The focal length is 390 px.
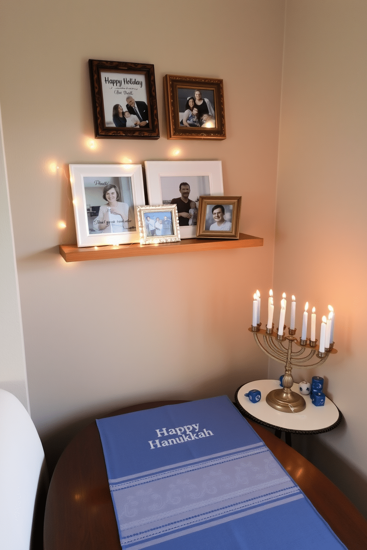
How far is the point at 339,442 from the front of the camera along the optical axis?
1.72 meters

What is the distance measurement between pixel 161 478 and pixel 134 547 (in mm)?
275

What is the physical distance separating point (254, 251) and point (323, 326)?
25.2 inches

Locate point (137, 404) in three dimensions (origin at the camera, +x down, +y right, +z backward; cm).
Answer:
(65, -23, -196)

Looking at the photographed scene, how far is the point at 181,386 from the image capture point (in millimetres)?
2053

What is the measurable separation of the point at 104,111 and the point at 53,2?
43 centimetres

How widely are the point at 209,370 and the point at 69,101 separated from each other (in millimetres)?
1460

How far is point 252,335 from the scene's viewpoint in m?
2.16

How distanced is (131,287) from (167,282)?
0.60ft

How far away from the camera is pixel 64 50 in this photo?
157cm

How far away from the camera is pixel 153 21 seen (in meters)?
1.68

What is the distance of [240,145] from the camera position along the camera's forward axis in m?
1.94

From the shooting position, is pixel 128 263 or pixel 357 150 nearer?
pixel 357 150

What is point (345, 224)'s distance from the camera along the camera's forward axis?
1614mm

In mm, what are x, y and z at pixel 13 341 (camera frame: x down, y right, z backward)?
(249, -635, -1457)

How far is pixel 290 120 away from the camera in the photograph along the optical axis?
1.91 meters

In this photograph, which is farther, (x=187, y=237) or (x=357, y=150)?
(x=187, y=237)

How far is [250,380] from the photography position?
222 cm

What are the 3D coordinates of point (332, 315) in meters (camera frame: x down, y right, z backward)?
(0.17, 0.60, -1.58)

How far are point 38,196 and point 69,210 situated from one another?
13 centimetres
